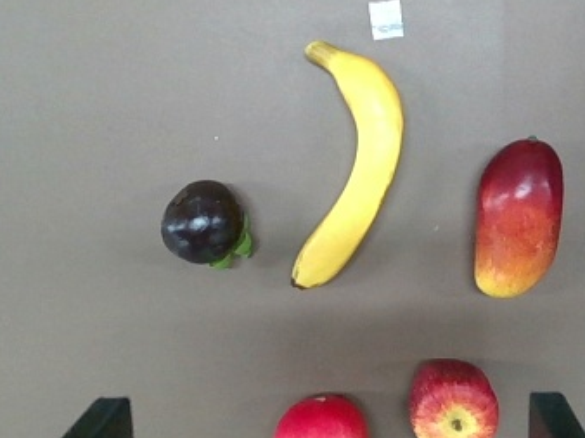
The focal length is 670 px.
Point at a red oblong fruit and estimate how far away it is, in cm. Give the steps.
Pixel: (520, 199)
Edges: (515, 294), (523, 138)
Size in the image = sqrt((523 - 515)**2 + (294 - 138)**2) = 156 px
Actual size ~ 11.5 cm
Depth = focal length * actual size / size in the image = 670 * 11.5 / 156 = 49.4 cm
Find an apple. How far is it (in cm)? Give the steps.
Pixel: (454, 404)
Edges: (409, 409), (497, 409)
Size in the image = 497 - 409 = 88 px
Actual size ~ 6.5 cm
Depth = focal length * actual size / size in the image = 670 * 6.5 / 88 = 49.5 cm
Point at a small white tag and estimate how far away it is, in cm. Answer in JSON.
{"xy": [385, 14], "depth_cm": 52.4}
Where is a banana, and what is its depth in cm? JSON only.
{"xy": [369, 92], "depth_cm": 49.6}
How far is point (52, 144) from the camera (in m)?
0.533
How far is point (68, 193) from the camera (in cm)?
53.6
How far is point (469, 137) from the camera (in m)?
0.532
